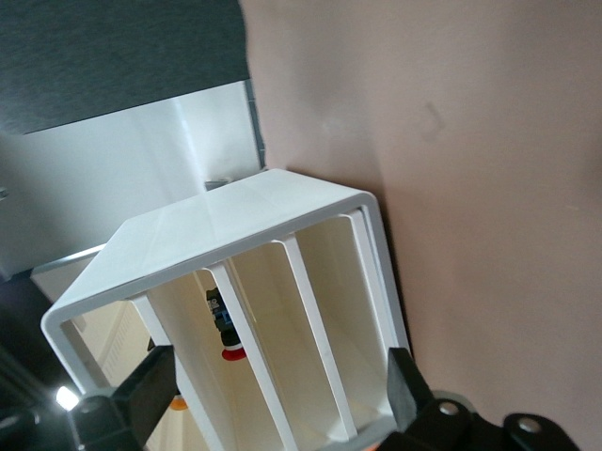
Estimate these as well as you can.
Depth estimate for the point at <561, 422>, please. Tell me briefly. Depth: 21.7 cm.
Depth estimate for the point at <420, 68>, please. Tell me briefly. Depth: 23.2 cm.
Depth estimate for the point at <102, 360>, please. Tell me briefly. Depth: 33.4 cm.
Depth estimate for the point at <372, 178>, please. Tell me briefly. Depth: 34.7 cm.
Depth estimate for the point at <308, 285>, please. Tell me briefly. Depth: 33.8 cm.
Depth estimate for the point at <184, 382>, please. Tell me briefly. Depth: 32.5 cm.
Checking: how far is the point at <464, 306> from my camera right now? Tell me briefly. The depth is 27.3 cm.
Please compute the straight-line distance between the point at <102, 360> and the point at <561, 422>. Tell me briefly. Approximately 35.9 cm.
